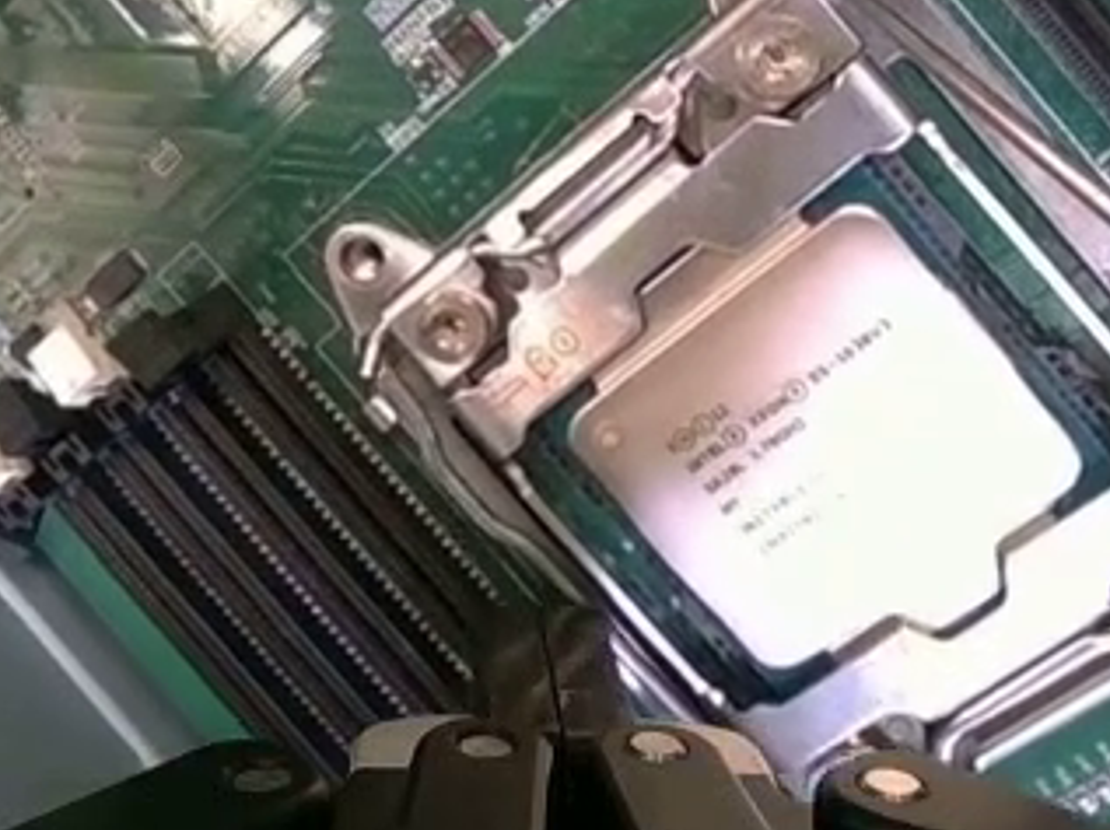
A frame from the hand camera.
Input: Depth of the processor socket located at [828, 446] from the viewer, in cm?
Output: 14.9
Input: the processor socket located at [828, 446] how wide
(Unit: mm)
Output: 43
